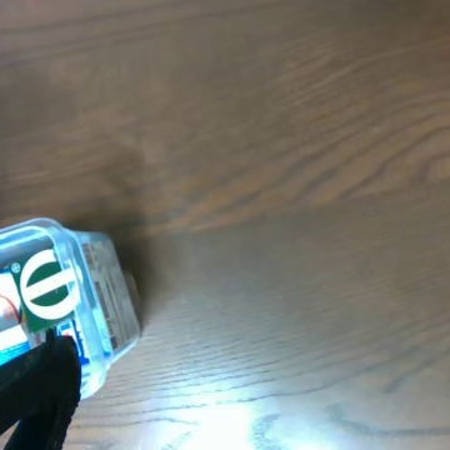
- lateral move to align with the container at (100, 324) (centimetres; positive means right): -13.6
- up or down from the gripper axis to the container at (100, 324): down
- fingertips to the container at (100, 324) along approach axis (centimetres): 17.3
